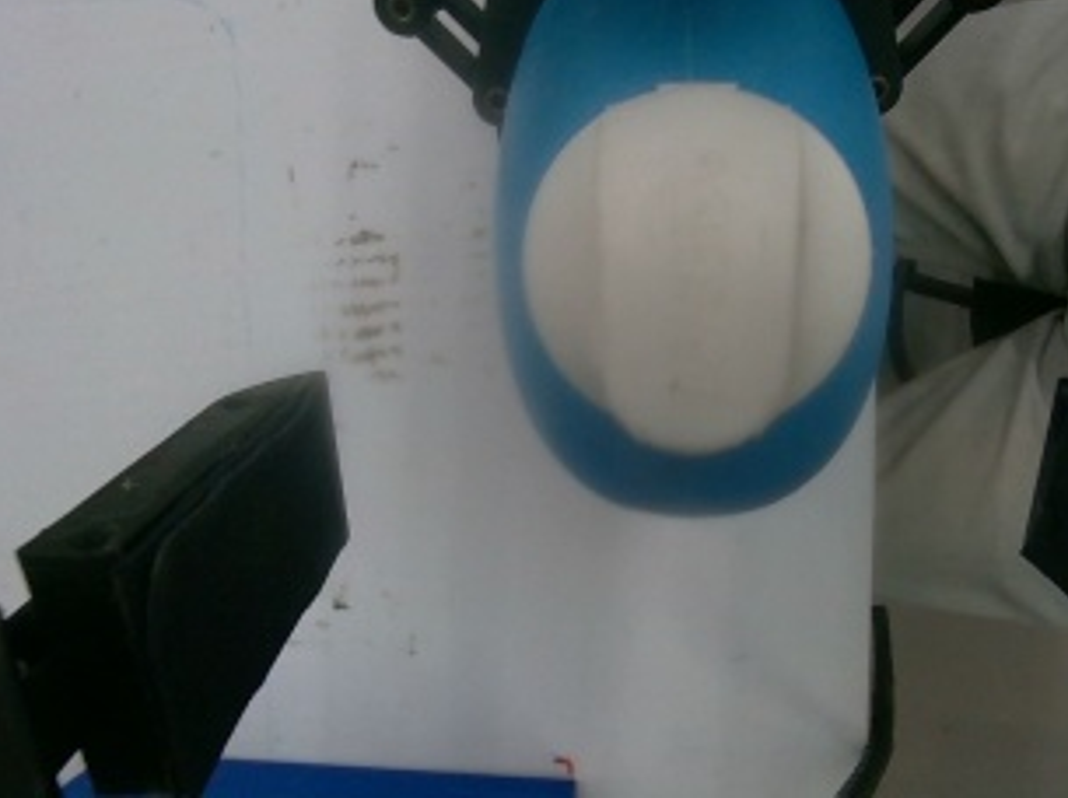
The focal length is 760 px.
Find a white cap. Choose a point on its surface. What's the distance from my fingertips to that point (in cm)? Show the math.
Where the fingertips would meet: at (675, 429), depth ≈ 11.4 cm
White cap: at (698, 236), depth ≈ 7.1 cm
Ahead = object depth − fingertip depth = 7.1 − 11.4 = -4.3 cm
Right of the fingertips ≈ -0.1 cm
Down from the fingertips ≈ -2.1 cm
Straight-line distance = √(ahead² + right² + down²) = √((-4.3)² + (-0.1)² + (-2.1)²) = 4.8 cm
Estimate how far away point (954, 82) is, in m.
0.463
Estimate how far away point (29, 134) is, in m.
0.373
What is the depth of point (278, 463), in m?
0.081
